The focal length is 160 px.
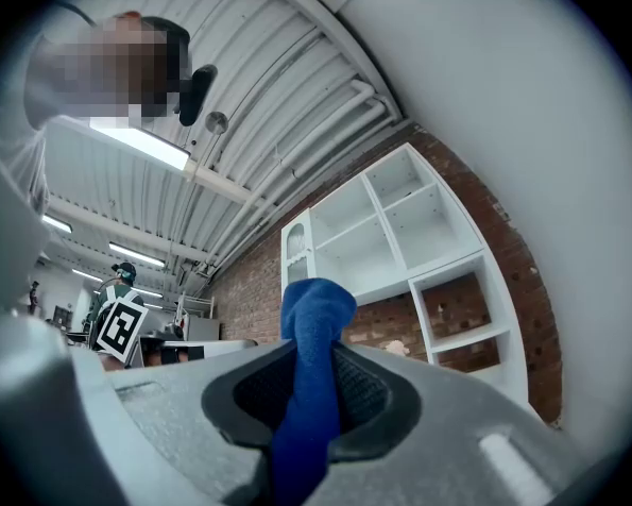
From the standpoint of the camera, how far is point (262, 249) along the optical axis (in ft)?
6.756

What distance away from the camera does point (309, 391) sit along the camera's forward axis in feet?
0.263

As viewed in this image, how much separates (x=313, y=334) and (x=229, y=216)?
2.626 metres

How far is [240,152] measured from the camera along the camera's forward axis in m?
1.507

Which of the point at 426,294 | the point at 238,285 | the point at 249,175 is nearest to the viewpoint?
the point at 426,294

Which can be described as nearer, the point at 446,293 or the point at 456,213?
the point at 456,213

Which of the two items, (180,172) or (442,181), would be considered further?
(180,172)

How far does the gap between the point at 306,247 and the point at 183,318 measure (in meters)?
2.504

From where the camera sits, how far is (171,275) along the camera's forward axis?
3.361m

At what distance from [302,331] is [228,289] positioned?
112.03 inches

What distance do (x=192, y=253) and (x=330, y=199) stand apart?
3.033 meters

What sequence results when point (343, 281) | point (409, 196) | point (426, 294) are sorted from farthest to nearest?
1. point (343, 281)
2. point (426, 294)
3. point (409, 196)

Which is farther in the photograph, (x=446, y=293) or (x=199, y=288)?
(x=199, y=288)

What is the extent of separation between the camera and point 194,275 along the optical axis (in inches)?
121.23

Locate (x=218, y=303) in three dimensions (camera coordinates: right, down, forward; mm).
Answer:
(-1855, 947, 2681)

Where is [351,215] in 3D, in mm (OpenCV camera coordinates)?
(245, -265, 1095)

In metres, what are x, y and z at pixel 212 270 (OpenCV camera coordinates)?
(-1.995, 0.328, 2.781)

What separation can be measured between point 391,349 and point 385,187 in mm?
872

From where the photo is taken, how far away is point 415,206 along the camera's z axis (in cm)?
65.7

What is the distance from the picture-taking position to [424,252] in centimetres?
71.1

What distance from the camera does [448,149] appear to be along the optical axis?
80.4cm

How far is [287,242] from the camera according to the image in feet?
3.612

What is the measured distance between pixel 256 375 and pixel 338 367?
0.050m
